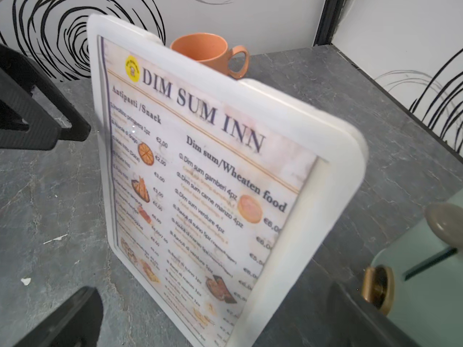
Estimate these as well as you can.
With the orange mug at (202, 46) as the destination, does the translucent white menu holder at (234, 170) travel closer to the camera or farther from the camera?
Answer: farther
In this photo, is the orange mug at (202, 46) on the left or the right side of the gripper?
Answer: left
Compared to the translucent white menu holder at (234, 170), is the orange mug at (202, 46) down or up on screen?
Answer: up
